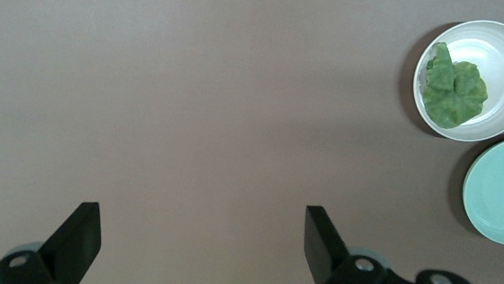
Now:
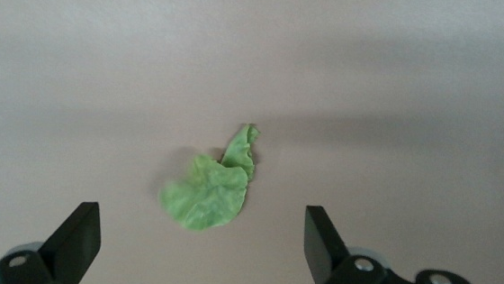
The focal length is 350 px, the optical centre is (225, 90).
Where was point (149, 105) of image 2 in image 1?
[150, 34]
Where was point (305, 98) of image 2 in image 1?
[257, 30]
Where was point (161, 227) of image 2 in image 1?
[154, 125]
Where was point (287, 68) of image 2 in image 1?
[246, 10]
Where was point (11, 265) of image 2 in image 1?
on the gripper
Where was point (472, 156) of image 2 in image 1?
[365, 72]
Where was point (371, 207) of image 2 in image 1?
[301, 108]
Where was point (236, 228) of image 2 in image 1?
[208, 125]
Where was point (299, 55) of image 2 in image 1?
[254, 1]
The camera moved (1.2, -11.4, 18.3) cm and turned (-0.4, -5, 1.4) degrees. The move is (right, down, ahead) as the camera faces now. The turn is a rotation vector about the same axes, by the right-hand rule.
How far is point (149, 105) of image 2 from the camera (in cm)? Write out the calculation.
Match in image 1: (150, 34)
Lens distortion: small
Corrected for the turn = (150, 34) rotated by (0.4, 5, -1.4) degrees = (180, 34)
Disparity in y = 34 − 105 = -71 px
Pixels from centre = 34 − 90 = -56 px
Depth = (focal length × move down − pixels from centre × move ahead) ÷ disparity = (350 × (-11.4) − (-56) × 18.3) ÷ (-71) = (-3990 − (-1024.8)) ÷ (-71) = -2965.2 ÷ (-71) = 41.8 cm
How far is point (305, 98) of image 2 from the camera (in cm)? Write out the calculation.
Match in image 1: (257, 30)
Lens distortion: small
Corrected for the turn = (257, 30) rotated by (0.4, 5, -1.4) degrees = (287, 26)
Disparity in y = 26 − 98 = -72 px
Pixels from centre = 26 − 90 = -64 px
Depth = (focal length × move down − pixels from centre × move ahead) ÷ disparity = (350 × (-11.4) − (-64) × 18.3) ÷ (-72) = (-3990 − (-1171.2)) ÷ (-72) = -2818.8 ÷ (-72) = 39.2 cm
